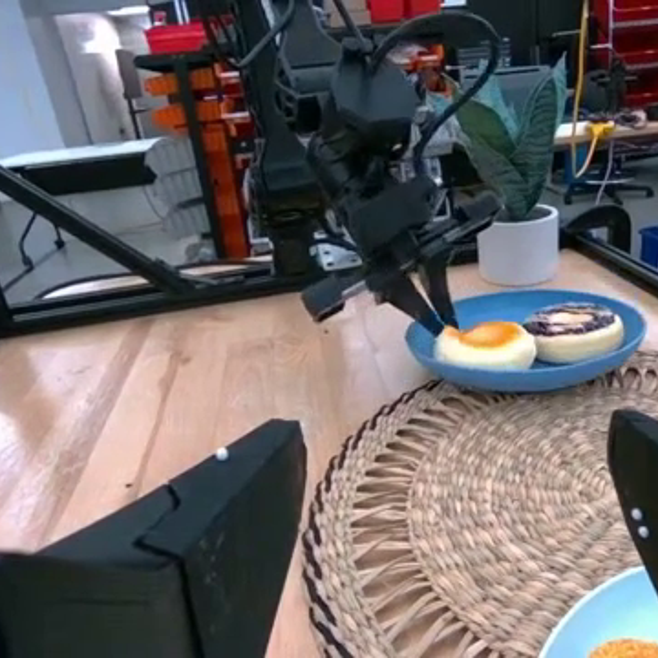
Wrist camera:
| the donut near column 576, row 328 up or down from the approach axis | down |
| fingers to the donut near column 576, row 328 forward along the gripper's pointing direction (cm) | 34.4 |
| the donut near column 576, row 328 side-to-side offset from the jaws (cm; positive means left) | -12.5 |
